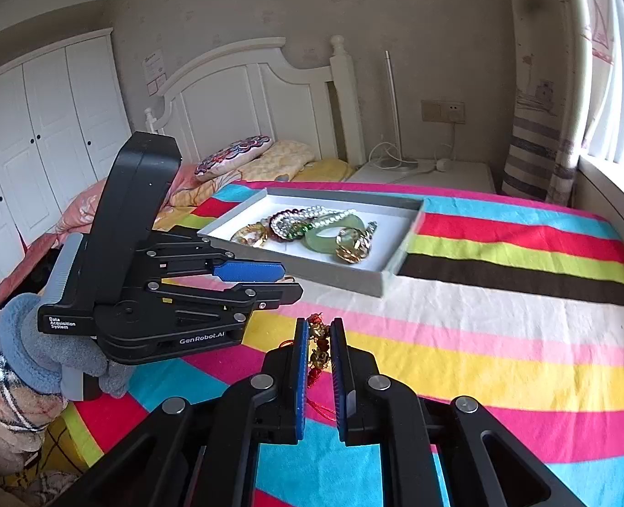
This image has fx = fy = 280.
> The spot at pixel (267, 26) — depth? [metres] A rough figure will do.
0.99 metres
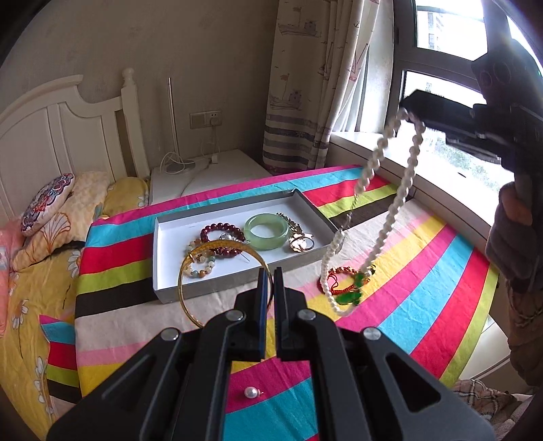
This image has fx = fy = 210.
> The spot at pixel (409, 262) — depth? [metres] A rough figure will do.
0.31 metres
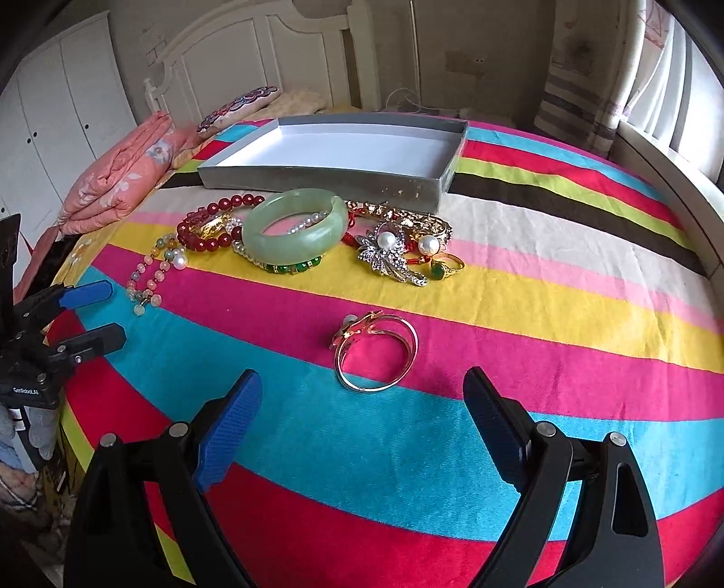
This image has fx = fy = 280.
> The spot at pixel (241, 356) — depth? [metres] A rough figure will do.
0.15 metres
